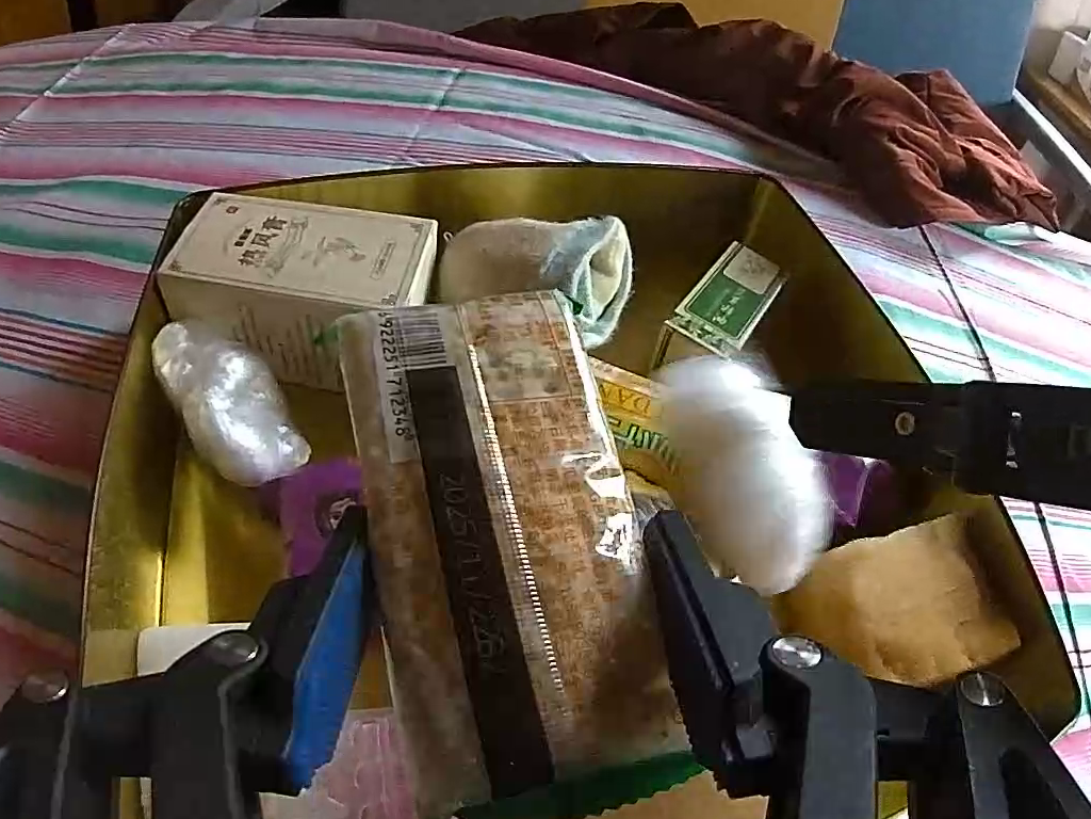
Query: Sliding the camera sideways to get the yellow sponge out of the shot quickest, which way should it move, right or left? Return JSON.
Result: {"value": "left"}
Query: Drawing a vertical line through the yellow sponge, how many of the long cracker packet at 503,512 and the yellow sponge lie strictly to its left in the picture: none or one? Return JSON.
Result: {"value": "one"}
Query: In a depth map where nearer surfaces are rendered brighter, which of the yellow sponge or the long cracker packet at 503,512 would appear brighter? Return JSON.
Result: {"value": "the long cracker packet"}
